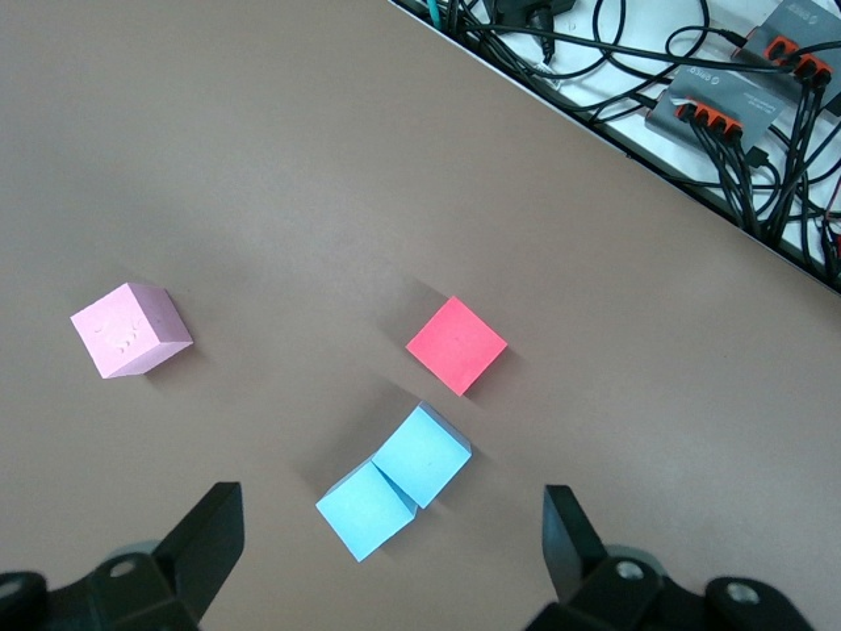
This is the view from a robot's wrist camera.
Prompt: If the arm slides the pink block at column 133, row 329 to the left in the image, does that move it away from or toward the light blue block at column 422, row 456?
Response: away from

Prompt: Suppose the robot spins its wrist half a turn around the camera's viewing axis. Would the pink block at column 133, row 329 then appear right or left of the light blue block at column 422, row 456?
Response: right

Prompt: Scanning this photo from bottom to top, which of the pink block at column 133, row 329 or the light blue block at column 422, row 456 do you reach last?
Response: the pink block

